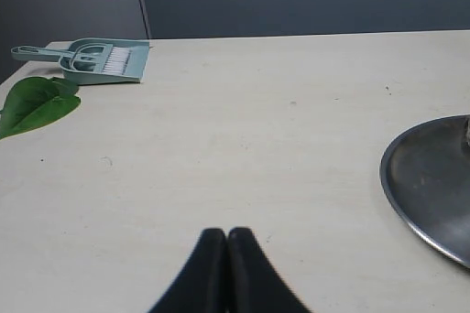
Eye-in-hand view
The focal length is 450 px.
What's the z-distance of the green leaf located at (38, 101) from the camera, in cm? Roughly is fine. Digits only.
55

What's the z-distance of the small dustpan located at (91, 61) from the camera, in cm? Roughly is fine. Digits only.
62

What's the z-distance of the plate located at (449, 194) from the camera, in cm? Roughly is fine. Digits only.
37

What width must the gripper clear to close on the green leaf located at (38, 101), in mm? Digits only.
90

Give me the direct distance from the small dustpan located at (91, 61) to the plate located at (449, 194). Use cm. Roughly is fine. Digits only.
46

